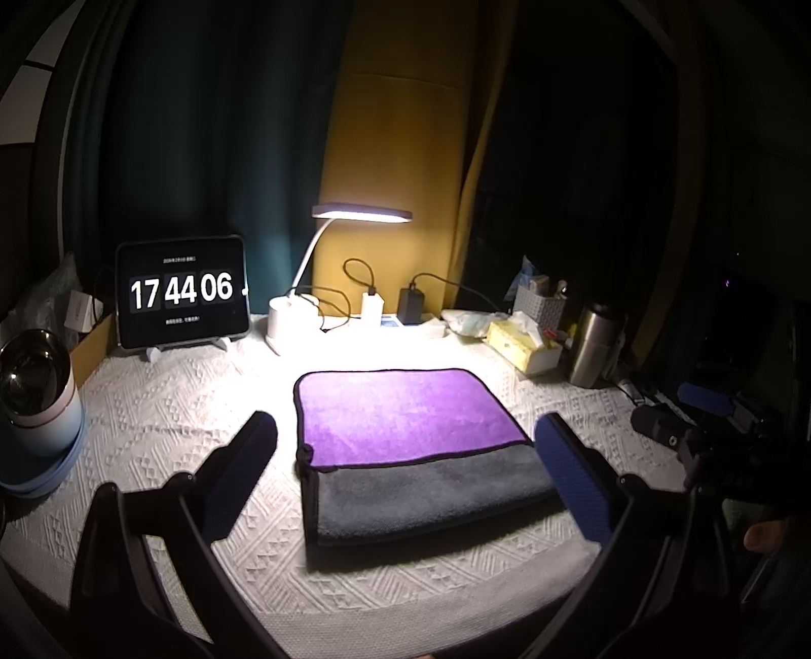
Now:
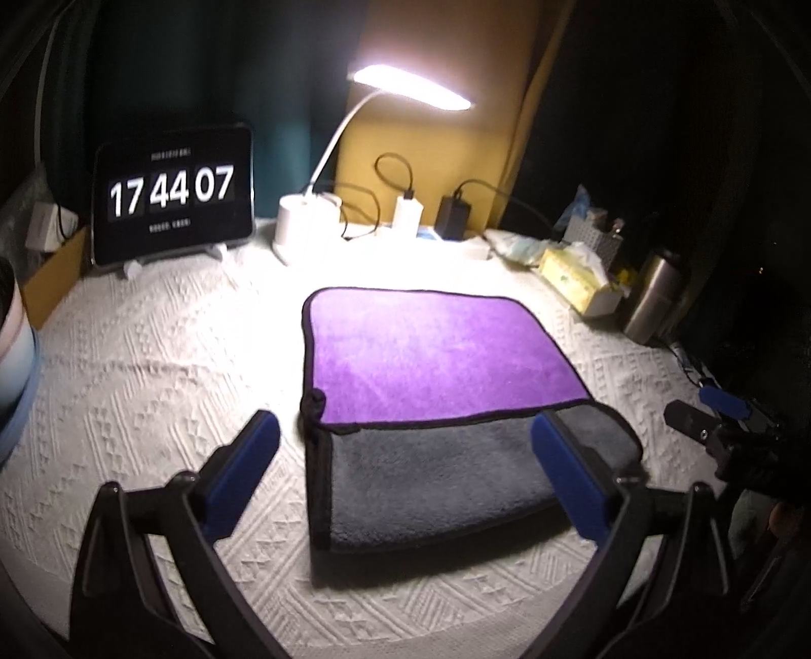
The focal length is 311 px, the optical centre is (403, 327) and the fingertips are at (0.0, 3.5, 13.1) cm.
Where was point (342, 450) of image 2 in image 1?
[326, 482]
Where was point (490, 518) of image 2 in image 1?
[430, 523]
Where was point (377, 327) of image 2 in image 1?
[350, 400]
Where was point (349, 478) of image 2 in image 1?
[331, 498]
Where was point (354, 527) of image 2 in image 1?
[334, 526]
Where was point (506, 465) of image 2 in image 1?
[444, 489]
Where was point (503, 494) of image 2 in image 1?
[440, 507]
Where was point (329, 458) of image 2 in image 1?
[316, 486]
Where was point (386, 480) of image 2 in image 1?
[356, 499]
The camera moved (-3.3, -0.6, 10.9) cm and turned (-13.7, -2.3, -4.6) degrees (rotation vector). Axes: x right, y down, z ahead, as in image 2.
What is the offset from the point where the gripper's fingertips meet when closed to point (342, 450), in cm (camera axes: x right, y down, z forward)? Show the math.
Match in image 1: (326, 482)
Lens distortion: too large to triangulate
Depth by eye ≈ 19.8 cm
Right of the camera ≈ -4.2 cm
Down from the camera ≈ 8.4 cm
Offset = (right, down, depth) - fingertips = (-4.2, 8.4, 19.8) - (0.0, 3.5, 13.1) = (-4.2, 4.9, 6.7) cm
If I closed now, would that point be between the fingertips? no
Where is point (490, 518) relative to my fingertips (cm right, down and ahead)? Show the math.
Match in image 1: (430, 523)
Lens distortion: significant, but it mostly cancels in the depth
With the camera's turn undone = (430, 523) rotated by (13.7, 2.3, 4.6) degrees = (428, 433)
Parallax in y = 433 - 518 = -85 px
Pixels from centre = 433 - 327 = 106 px
Depth = (focal length × move down - pixels from centre × move ahead) / parallax = (311 × (-0.6) - 106 × 10.9) / (-85) = (-186.6 - 1155.4) / (-85) = -1342 / (-85) = 15.8 cm
Right of the camera ≈ 5.3 cm
Down from the camera ≈ 11.6 cm
Offset = (right, down, depth) - fingertips = (5.3, 11.6, 15.8) - (0.0, 3.5, 13.1) = (5.3, 8.1, 2.7) cm
If I closed now, would that point be between the fingertips? no
